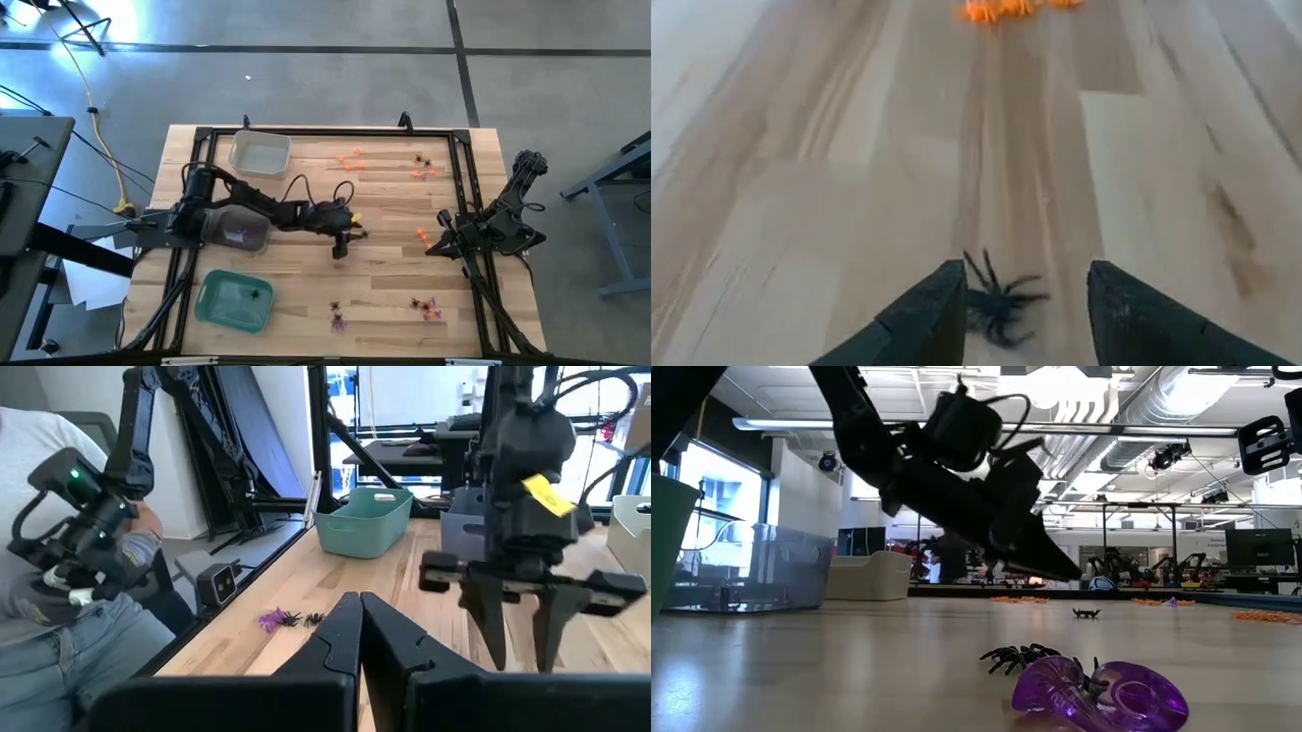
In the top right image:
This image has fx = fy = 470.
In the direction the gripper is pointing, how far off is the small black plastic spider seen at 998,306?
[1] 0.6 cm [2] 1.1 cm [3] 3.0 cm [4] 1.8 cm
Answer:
3
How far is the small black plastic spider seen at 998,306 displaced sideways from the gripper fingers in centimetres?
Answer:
left: 0.7 cm
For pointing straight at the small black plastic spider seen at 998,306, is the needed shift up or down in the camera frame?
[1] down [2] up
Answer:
1
